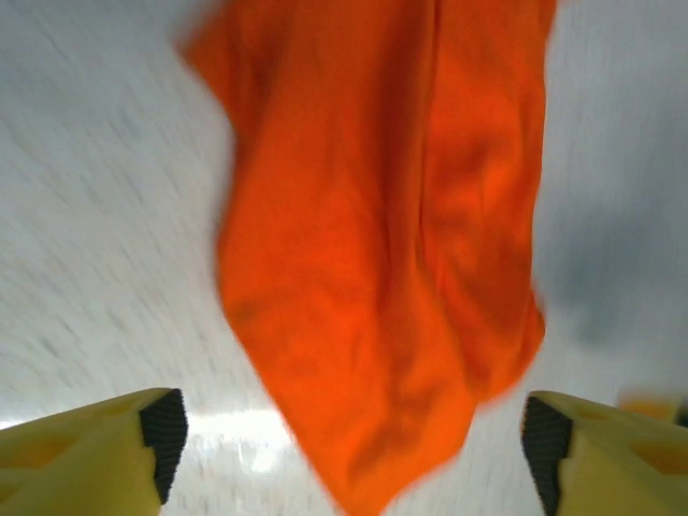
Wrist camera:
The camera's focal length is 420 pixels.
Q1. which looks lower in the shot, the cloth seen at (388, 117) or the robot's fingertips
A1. In the shot, the robot's fingertips appear lower than the cloth seen at (388, 117).

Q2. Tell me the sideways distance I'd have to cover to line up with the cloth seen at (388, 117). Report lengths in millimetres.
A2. About 20 mm to the right.

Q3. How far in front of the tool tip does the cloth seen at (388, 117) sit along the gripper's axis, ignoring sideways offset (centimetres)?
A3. About 17.8 cm, forward only.

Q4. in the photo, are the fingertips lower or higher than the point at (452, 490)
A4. In the photo, the fingertips appear higher than the point at (452, 490).

